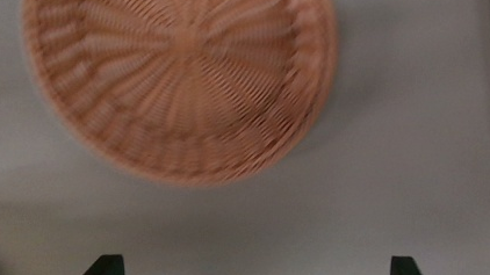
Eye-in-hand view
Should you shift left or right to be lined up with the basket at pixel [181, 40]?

Left

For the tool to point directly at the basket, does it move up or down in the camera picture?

Up

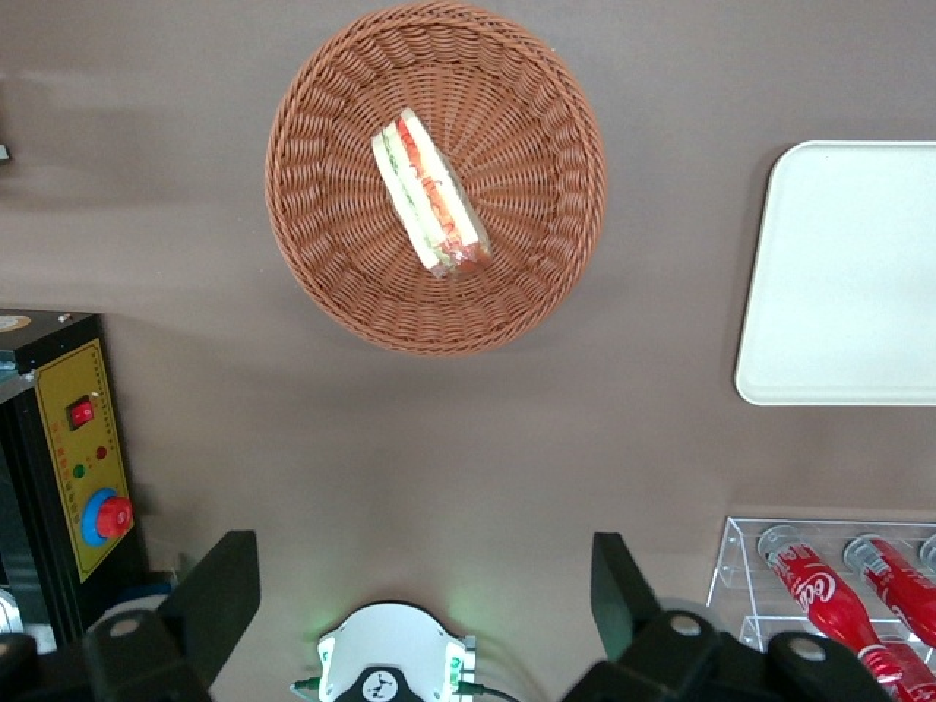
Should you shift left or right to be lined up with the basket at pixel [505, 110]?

Right

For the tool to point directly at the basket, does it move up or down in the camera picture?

Up

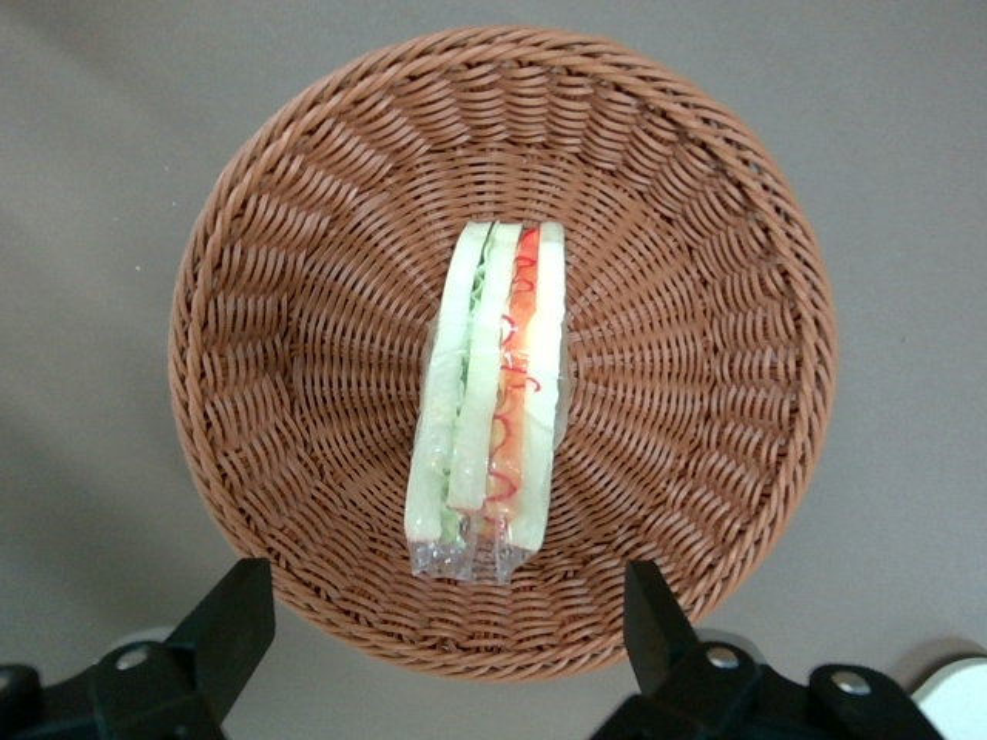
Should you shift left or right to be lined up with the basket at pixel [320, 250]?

Left

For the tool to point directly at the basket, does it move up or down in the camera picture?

Up

